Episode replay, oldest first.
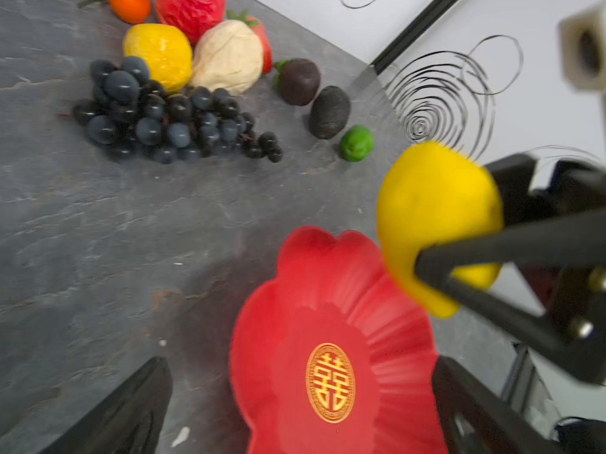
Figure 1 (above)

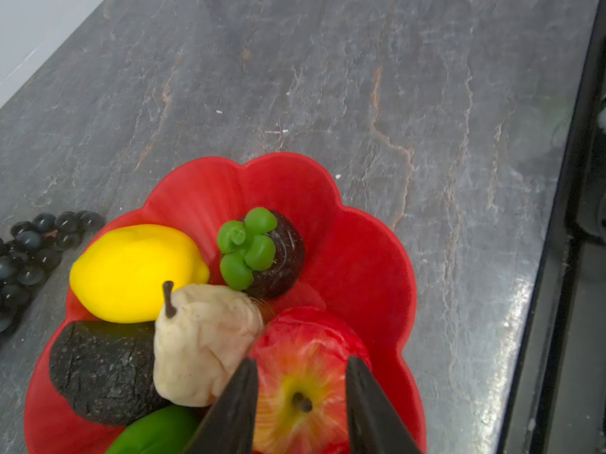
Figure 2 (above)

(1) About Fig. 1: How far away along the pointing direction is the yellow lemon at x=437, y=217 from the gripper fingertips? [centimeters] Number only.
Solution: 5.8
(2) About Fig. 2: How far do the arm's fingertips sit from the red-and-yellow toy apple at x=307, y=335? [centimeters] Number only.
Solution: 3.8
